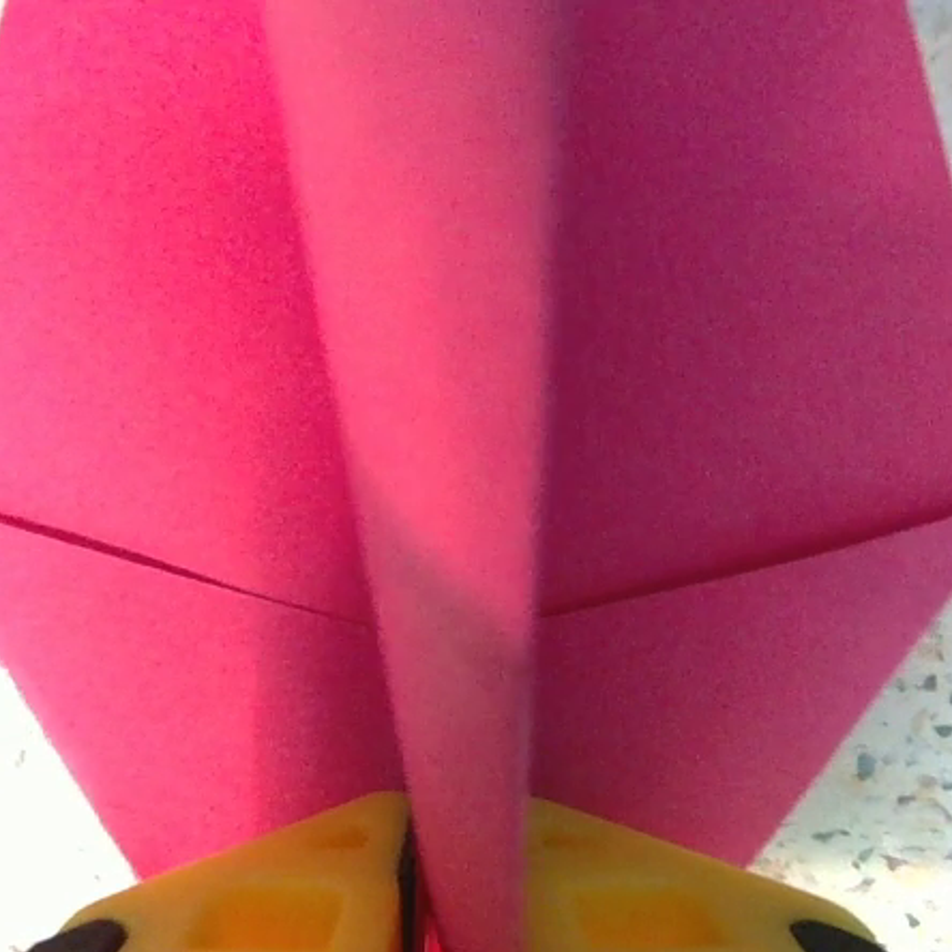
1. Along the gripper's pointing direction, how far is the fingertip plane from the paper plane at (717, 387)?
Measured along the approach axis, the fingertips are short of the paper plane at (717, 387) by 0.8 centimeters.
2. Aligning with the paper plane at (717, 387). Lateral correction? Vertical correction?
The horizontal and vertical correction to target the paper plane at (717, 387) is 2.5 centimeters to the right and 4.9 centimeters up.
